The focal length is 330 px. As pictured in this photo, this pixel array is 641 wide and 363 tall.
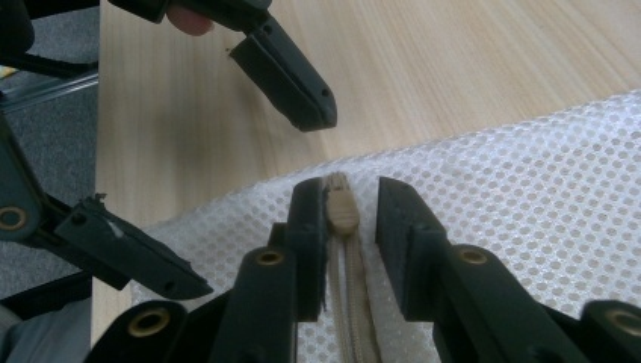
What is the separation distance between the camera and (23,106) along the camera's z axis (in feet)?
3.403

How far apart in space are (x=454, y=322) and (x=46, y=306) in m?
0.342

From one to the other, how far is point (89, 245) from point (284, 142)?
0.079m

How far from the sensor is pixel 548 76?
13.1 centimetres

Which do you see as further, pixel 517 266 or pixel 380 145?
pixel 380 145

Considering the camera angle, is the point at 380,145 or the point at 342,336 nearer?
the point at 342,336

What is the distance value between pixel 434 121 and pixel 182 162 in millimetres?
108

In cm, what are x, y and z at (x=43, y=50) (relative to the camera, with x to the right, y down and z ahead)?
(-94.7, -45.2, 111.8)

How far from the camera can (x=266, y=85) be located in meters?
0.116

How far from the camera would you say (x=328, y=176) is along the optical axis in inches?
4.76

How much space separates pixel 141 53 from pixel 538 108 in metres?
0.187

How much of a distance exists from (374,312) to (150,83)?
0.146 m

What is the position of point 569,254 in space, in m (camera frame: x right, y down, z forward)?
(0.082, 0.024, 0.106)

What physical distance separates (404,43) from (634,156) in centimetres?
9.5

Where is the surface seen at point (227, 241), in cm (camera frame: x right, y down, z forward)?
(-3.2, 2.1, 11.6)

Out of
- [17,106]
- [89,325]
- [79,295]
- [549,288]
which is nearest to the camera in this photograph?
[549,288]

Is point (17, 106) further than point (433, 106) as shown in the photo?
Yes

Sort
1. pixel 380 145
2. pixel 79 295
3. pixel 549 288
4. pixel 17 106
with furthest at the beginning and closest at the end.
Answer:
pixel 17 106, pixel 79 295, pixel 380 145, pixel 549 288

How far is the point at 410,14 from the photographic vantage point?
0.153 metres

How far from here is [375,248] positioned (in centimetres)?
10.0

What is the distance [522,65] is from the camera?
13.4 cm

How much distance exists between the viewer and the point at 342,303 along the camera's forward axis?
0.101 metres

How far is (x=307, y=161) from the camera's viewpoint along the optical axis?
0.134 meters
